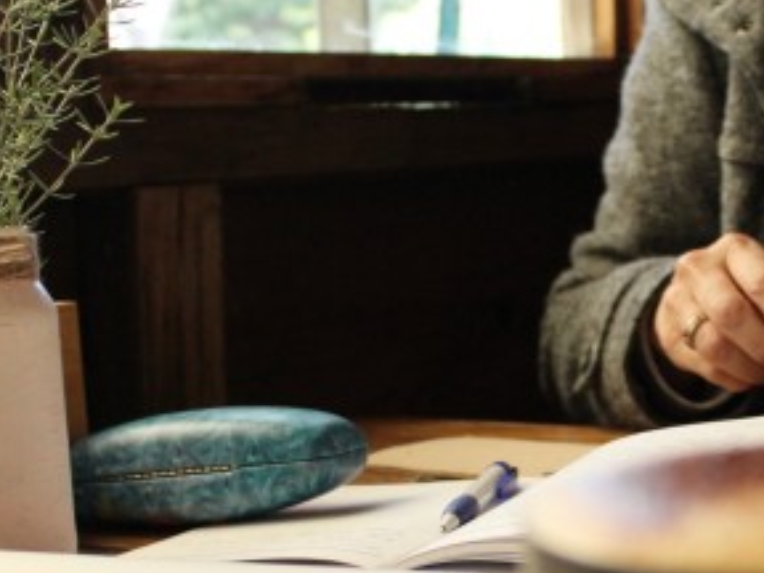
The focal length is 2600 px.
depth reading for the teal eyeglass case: 1.20m
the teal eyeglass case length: 0.14m
